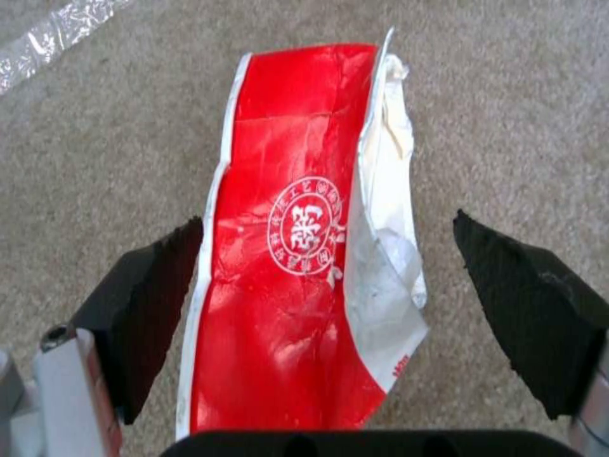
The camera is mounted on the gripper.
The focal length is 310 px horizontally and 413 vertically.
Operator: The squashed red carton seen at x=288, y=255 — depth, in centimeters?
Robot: about 15.6 centimeters
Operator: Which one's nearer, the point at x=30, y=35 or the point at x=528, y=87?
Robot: the point at x=528, y=87
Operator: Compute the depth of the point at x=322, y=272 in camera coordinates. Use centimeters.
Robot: about 15.0 centimeters
